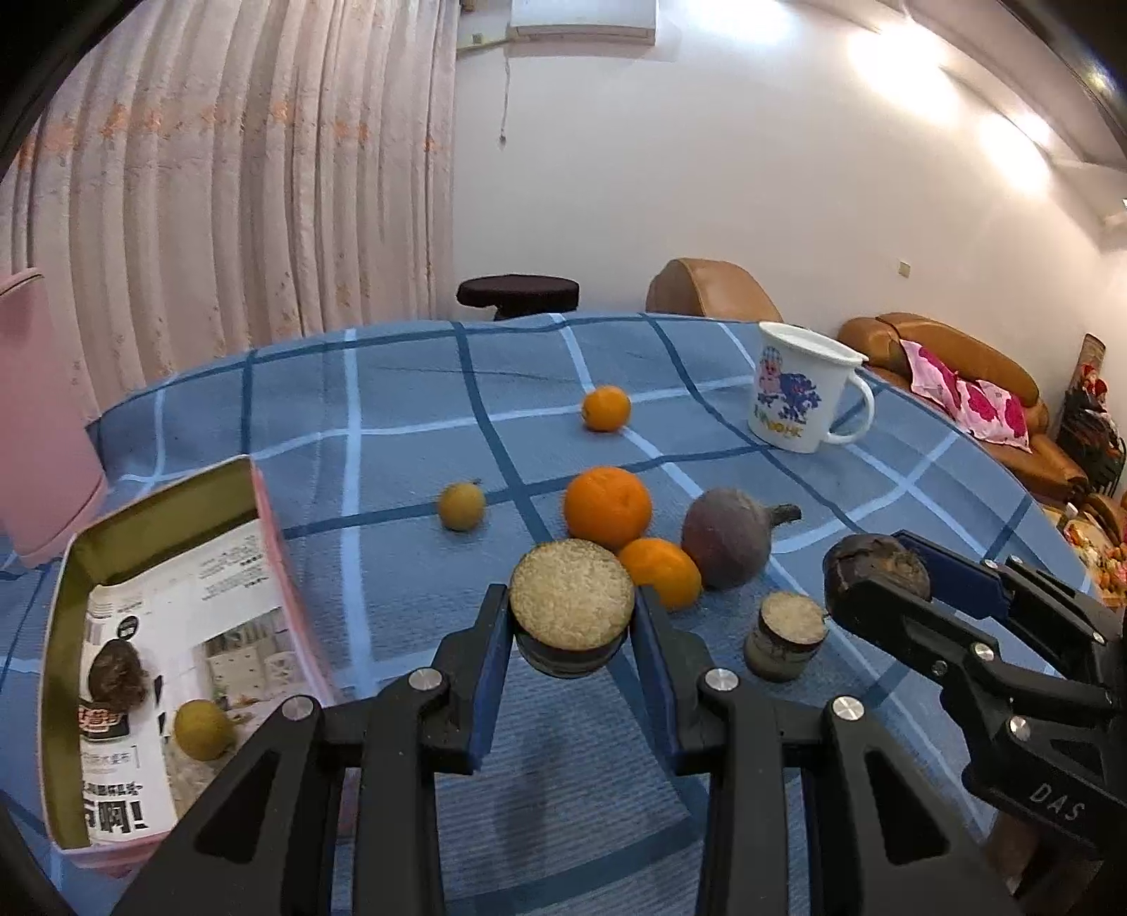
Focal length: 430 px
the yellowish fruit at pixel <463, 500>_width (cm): 2.6
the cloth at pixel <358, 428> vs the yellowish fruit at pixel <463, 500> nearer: yellowish fruit
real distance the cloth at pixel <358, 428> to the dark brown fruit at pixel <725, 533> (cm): 27.7
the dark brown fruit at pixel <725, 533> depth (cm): 18.9
